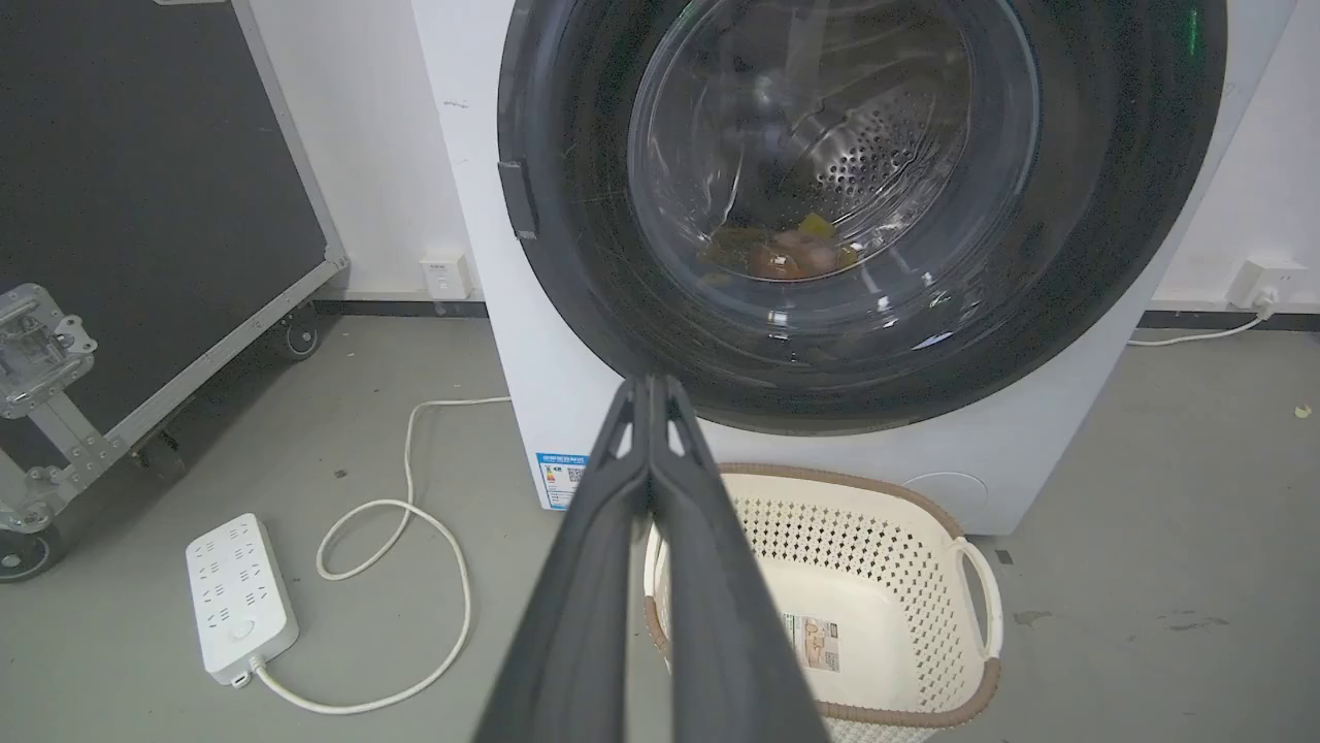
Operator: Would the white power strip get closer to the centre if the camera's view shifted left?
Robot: Yes
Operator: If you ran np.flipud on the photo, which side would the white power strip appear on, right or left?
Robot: Left
